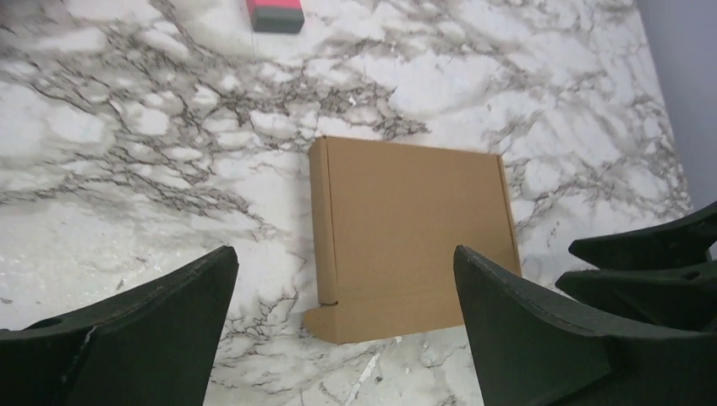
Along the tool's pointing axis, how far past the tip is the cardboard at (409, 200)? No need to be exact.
about 5 in
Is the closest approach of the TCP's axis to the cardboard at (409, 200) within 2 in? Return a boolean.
false
